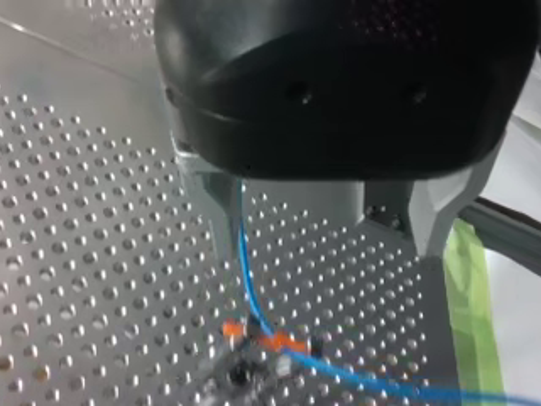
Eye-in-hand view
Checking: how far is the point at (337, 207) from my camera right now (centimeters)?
Approximately 47.5 cm
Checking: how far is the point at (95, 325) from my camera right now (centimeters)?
Approximately 32.9 cm
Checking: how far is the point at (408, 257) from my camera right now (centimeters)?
Approximately 47.6 cm
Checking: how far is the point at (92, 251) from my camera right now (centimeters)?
Approximately 35.1 cm
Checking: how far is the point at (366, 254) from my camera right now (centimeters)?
Approximately 45.5 cm
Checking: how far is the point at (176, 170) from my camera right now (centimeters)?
Approximately 42.1 cm
